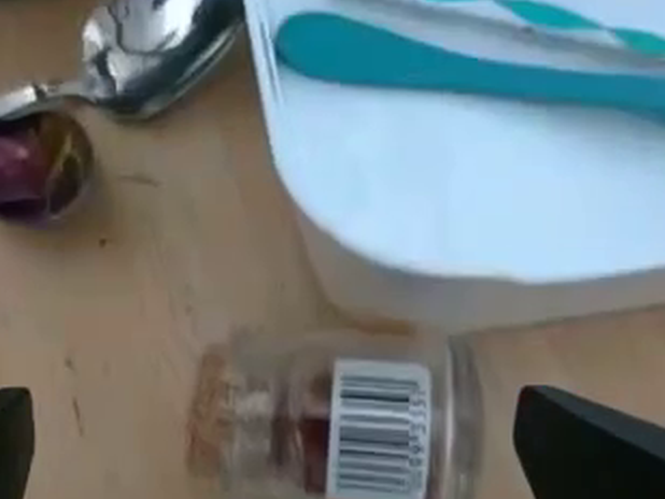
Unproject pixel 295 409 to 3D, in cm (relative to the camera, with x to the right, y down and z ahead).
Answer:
(-0.8, 3.2, 13.7)

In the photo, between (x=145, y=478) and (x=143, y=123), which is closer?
(x=145, y=478)

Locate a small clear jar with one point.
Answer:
[334, 433]

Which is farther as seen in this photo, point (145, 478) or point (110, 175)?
point (110, 175)

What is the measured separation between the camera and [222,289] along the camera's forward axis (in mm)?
179

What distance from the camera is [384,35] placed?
196mm

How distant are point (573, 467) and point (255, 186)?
0.379ft

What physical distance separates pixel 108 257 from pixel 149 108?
43 millimetres

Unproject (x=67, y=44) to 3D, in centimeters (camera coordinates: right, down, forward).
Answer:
(-8.0, -6.2, 20.3)

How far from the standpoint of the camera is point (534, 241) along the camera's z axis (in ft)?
0.594

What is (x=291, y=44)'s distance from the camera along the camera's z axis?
19.4 cm

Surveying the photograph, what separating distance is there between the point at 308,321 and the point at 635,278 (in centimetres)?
7.3

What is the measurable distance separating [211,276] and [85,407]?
0.047m

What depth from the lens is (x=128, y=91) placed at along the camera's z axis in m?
0.185

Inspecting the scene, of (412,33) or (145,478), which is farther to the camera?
(412,33)

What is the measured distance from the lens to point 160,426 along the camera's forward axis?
166 millimetres

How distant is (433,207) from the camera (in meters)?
0.184

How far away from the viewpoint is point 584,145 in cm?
18.9
